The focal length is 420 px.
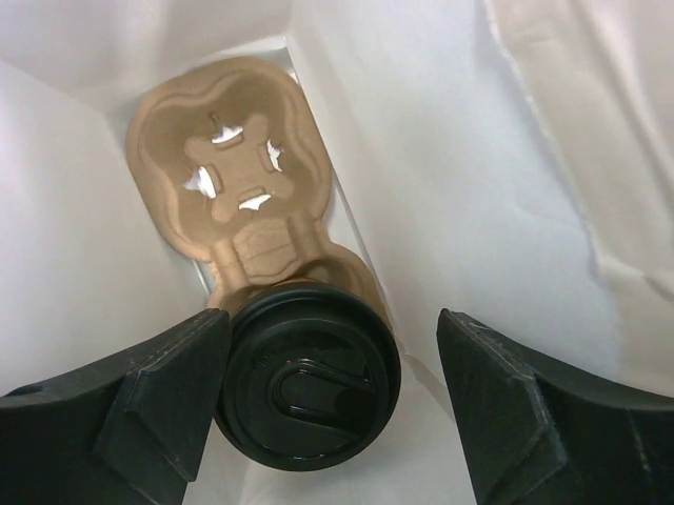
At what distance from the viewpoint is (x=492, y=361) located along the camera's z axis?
103 mm

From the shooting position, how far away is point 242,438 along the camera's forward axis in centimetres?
16.0

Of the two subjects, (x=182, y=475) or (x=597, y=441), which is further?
(x=182, y=475)

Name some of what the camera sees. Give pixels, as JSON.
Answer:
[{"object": "takeout coffee", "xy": [305, 379]}, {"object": "tan moulded cup carrier", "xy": [228, 174]}]

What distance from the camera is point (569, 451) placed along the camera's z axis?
2.79 inches

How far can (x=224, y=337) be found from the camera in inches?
5.82

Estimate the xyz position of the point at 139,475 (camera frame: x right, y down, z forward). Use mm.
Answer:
(-41, 47, 87)

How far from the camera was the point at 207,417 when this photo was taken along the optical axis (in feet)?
0.435

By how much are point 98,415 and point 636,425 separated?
0.084 metres

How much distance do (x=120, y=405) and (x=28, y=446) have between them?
23 mm

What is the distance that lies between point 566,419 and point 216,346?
0.105m

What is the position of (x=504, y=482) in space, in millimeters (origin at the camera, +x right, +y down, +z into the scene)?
(40, 55, 97)

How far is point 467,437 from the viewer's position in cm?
12.6

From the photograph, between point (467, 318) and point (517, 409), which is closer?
point (517, 409)

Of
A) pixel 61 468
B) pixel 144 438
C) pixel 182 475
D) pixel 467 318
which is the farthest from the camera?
pixel 467 318

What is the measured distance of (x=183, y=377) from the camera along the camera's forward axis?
0.109 m

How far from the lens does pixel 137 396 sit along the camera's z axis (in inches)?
3.34
